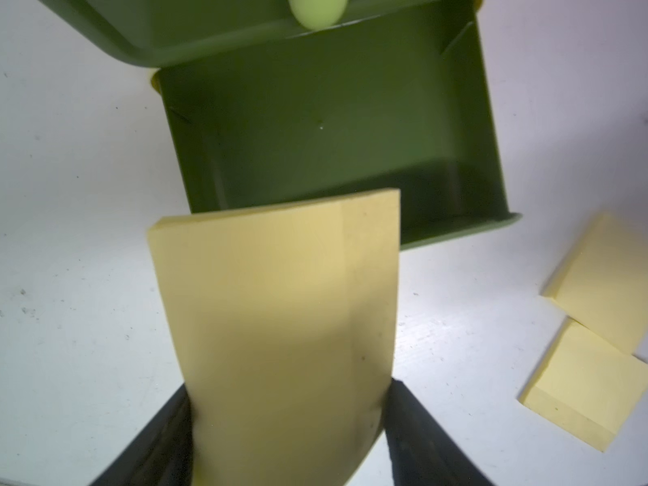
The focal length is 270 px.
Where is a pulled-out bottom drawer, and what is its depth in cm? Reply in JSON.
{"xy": [337, 139], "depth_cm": 21.4}
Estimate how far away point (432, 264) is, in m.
0.222
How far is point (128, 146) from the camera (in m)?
0.224
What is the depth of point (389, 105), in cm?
21.1
